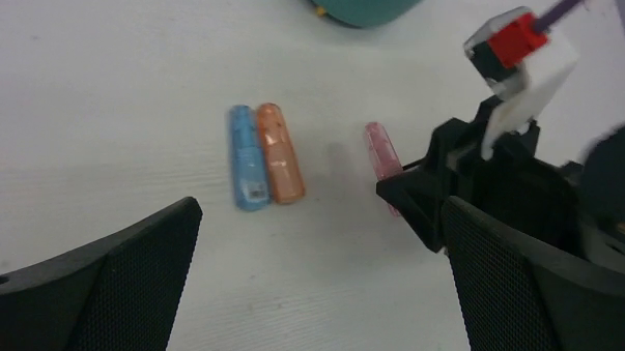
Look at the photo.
To place the orange marker at x=286, y=183 at the pink marker at x=386, y=163, the robot would have to move it horizontally to the right in the image.
From the camera's view, the blue marker at x=250, y=175 is located, with respect to the hand, on the left.
